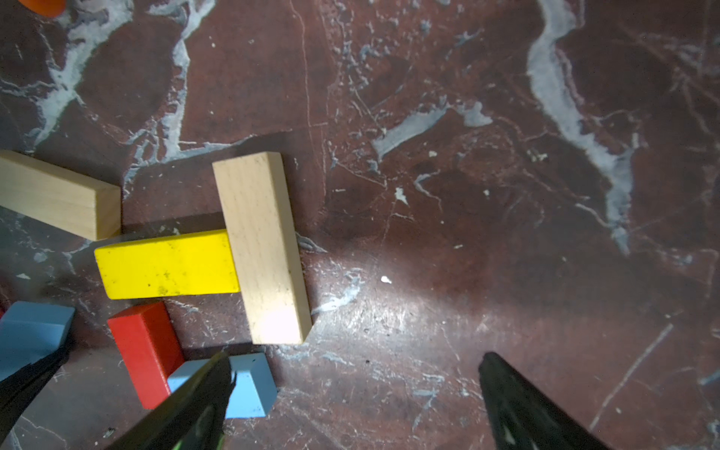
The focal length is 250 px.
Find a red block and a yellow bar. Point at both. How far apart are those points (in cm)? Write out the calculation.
Red block: at (141, 327), depth ≈ 15.0 cm
Yellow bar: at (183, 264), depth ≈ 13.5 cm
Difference across the image ≈ 5.1 cm
Depth difference = 15.0 − 13.5 = 1.5 cm
Total distance = √(difference across the image² + depth difference²) = √(5.1² + 1.5²) = 5.3 cm
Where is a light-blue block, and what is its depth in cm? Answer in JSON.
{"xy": [253, 396], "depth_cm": 14.1}
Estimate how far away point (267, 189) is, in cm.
11.7
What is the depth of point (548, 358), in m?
0.12
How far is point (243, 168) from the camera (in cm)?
11.7
